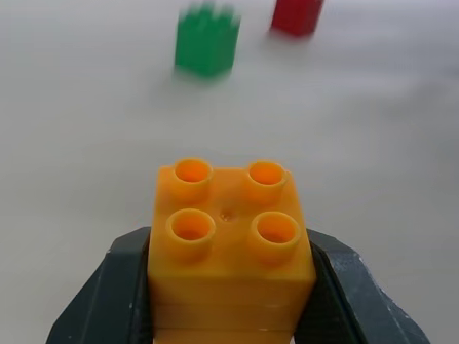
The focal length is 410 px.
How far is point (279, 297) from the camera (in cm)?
7.8
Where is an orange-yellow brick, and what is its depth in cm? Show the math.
Location: (228, 258)
Opposite edges: (148, 261), (313, 265)
Size in pixels = sqrt((313 - 148)**2 + (265 - 261)**2) = 165 px
Physical size ~ 3.1 cm
Distance from the camera = focal length * physical size / size in pixels = 410 * 3.1 / 165 = 7.7 cm
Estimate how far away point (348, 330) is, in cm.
6.3
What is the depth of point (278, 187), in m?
0.086
